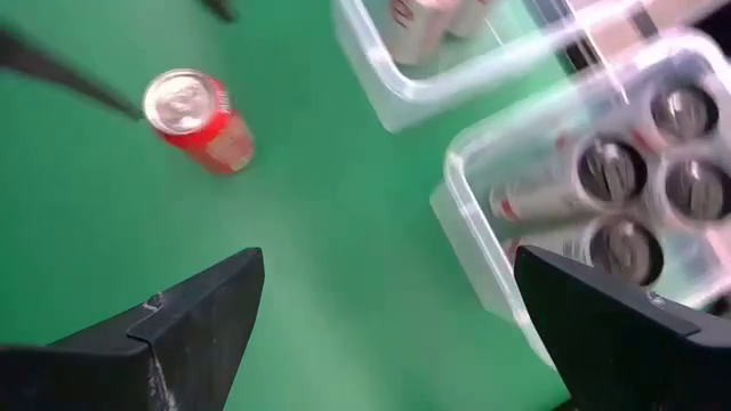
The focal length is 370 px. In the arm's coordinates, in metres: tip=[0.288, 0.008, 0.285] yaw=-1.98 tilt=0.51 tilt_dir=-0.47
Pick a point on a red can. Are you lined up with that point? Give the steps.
Red can: at (197, 115)
Spot straight below the gripper: (364, 263)
Error right in the picture ≈ -0.134 m
Error up in the picture ≈ 0.111 m
Picture right, in the arm's axes = (cos(yaw), sin(yaw)) = (cos(-1.98), sin(-1.98)) = (-0.398, -0.917)
Picture up, in the arm's axes = (-sin(yaw), cos(yaw)) = (0.917, -0.398)
Move = error right * picture right + error up * picture up = -0.134 * (-0.398, -0.917) + 0.111 * (0.917, -0.398) = (0.155, 0.079) m
Goal = tip + move = (0.288, 0.008) + (0.155, 0.079) = (0.443, 0.087) m
Distance to move = sqrt(0.155^2 + 0.079^2) = 0.174 m
Lined up (within 0.02 m)? 0.174 >= 0.02, so no
